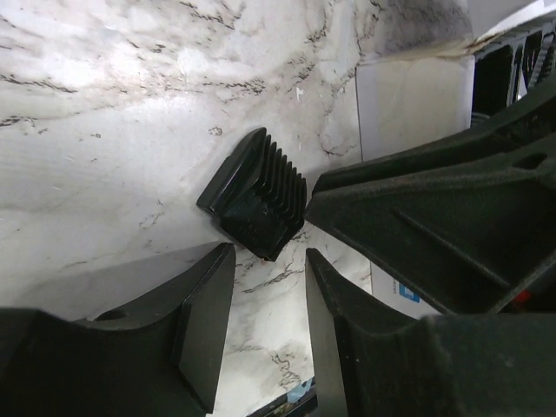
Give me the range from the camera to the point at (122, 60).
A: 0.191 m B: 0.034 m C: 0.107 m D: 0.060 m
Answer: C: 0.107 m
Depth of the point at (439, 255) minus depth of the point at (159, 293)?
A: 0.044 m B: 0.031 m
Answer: A: 0.044 m
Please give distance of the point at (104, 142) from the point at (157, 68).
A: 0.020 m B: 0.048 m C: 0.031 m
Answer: C: 0.031 m
